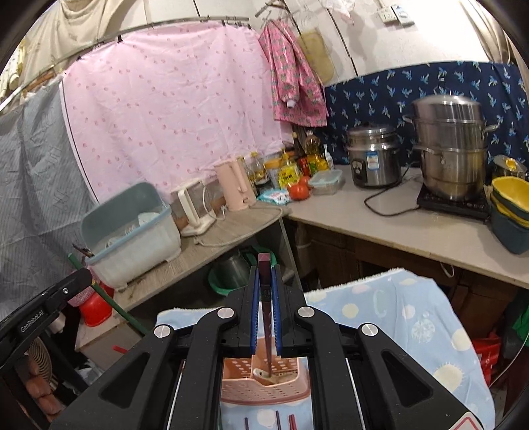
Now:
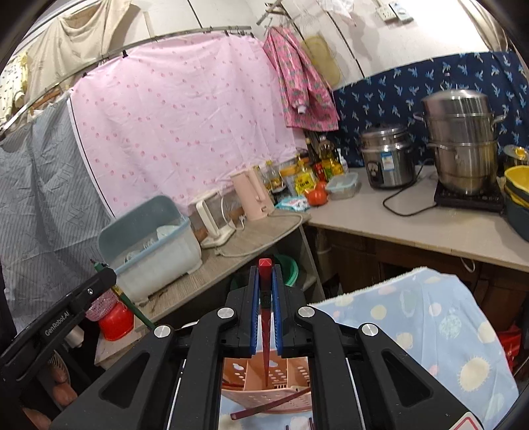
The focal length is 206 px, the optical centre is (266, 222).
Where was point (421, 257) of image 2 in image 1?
[399, 258]
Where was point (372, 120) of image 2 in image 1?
[361, 118]
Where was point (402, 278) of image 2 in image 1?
[377, 278]
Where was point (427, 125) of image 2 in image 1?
[416, 127]
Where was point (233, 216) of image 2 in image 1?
[215, 206]
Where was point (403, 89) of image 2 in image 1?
[395, 90]
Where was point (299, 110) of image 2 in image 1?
[288, 104]
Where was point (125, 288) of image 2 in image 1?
[105, 274]
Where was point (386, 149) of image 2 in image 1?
[372, 148]
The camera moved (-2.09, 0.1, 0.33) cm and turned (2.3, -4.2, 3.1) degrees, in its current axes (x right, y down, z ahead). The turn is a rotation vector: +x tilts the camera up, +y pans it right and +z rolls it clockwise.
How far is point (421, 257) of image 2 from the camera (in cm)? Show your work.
Match in image 1: (399, 258)
Lens distortion: too large to triangulate
Depth by eye ≈ 51.8 cm
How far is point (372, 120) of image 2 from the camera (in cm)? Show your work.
Match in image 1: (361, 118)
Lens distortion: too large to triangulate
Depth by eye ≈ 89.9 cm
